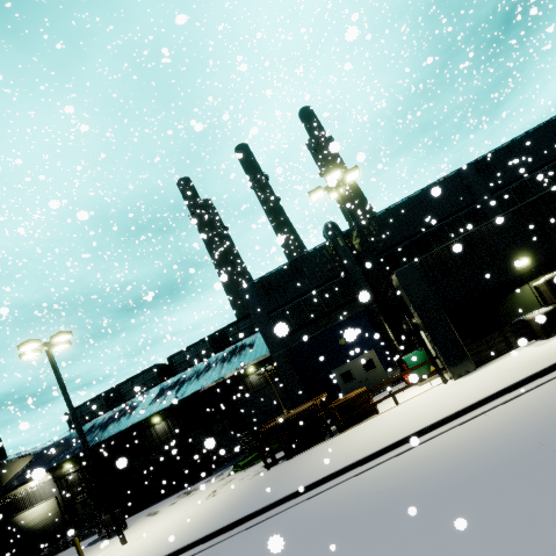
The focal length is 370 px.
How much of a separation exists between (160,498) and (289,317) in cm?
1570

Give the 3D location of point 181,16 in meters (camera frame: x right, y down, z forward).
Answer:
(-1.34, -3.73, 5.90)

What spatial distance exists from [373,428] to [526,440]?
6.95 meters

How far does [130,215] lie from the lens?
12284 millimetres

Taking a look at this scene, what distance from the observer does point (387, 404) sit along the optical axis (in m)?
17.1

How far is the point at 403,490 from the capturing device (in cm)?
730

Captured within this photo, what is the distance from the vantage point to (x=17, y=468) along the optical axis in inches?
1235

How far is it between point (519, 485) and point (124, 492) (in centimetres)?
2885

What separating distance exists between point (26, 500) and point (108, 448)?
669 cm

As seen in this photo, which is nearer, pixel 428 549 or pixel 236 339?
pixel 428 549

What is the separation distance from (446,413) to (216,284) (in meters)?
7.45

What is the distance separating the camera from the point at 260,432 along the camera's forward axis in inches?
633

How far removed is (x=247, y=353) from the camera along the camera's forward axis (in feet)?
91.4

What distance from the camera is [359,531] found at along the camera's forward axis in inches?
259

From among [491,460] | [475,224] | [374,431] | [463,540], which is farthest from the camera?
[475,224]

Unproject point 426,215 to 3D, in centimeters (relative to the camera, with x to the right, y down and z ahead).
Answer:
(957, -394, 2344)

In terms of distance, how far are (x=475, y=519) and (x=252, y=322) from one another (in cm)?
3088

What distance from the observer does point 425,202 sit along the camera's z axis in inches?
930

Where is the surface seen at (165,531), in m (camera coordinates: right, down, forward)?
(-4.41, 10.01, 14.20)

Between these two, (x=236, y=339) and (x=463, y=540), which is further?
(x=236, y=339)

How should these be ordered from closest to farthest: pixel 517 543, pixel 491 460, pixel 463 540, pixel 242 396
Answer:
pixel 517 543
pixel 463 540
pixel 491 460
pixel 242 396

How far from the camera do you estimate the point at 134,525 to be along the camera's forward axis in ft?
68.3

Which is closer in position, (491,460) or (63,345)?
(491,460)
